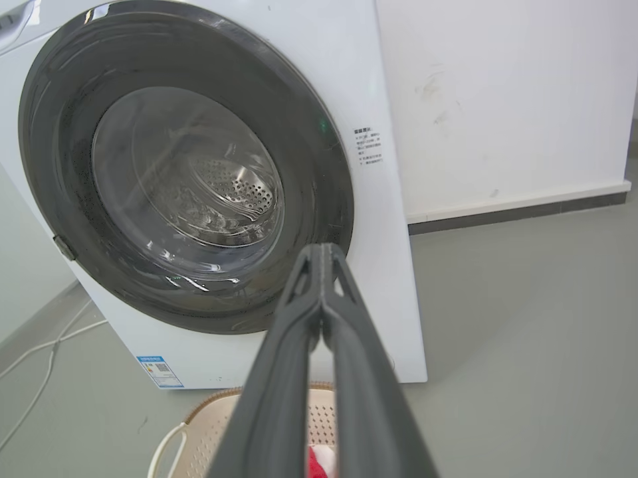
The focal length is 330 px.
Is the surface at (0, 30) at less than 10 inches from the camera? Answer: No
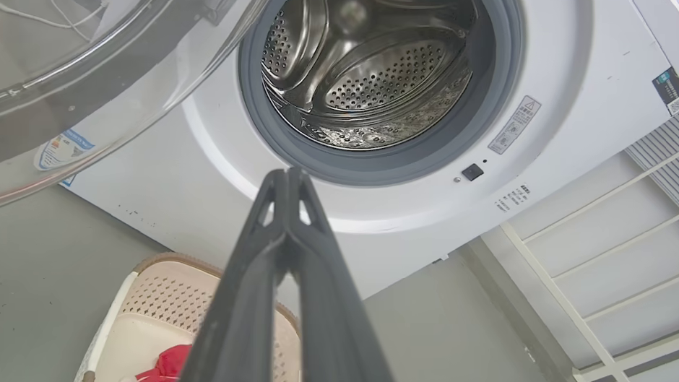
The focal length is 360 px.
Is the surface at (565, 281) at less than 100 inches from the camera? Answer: Yes
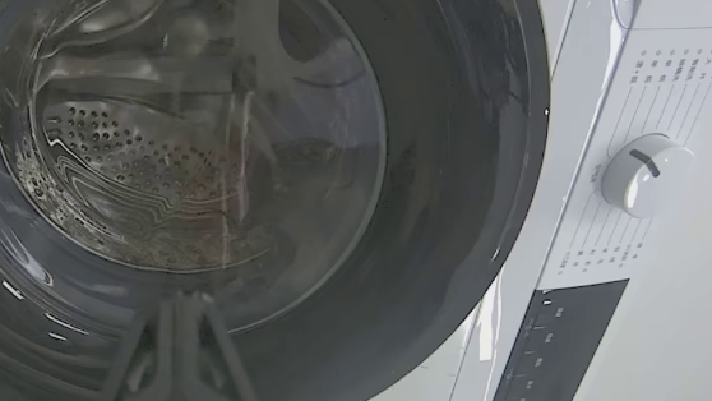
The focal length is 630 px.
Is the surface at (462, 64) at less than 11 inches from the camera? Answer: No
